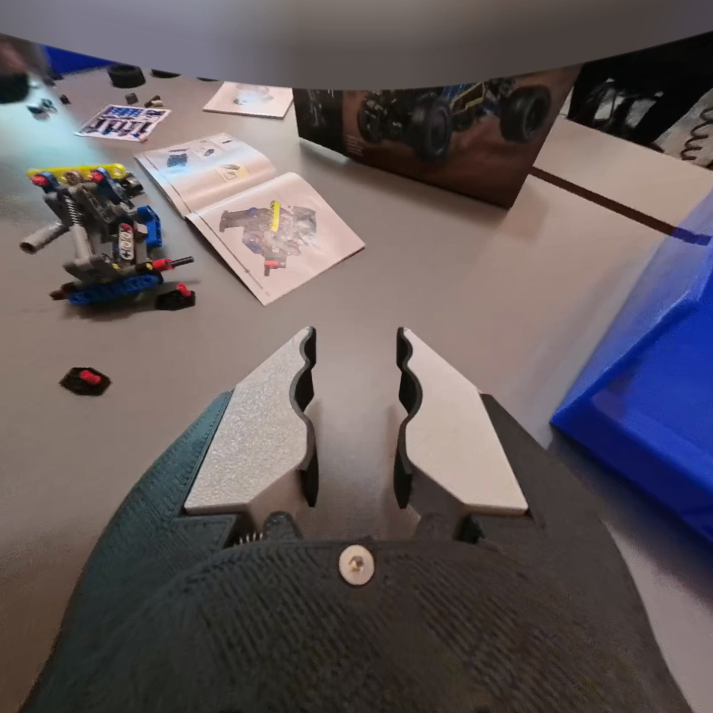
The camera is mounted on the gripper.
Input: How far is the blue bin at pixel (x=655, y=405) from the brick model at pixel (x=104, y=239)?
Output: Looks like 0.382 m.
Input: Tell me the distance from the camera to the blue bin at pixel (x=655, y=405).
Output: The camera is 0.192 m from the blue bin at pixel (x=655, y=405).
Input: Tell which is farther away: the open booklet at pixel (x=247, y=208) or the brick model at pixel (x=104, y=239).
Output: Farther: the open booklet
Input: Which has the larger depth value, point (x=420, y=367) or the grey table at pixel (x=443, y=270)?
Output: It would be the grey table at pixel (x=443, y=270).
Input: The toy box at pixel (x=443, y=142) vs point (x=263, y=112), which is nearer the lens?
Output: The toy box at pixel (x=443, y=142) is closer to the camera.
